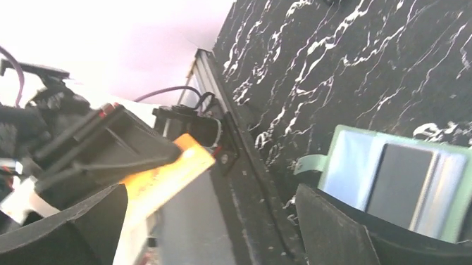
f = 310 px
[request] In this picture, the grey credit card at (406,166) is left of the gripper or right?
[reply] Right
[request] From the fingertips, how far forward (along the gripper axis) is the grey credit card at (406,166), in cm? Round it.
[reply] Approx. 8 cm
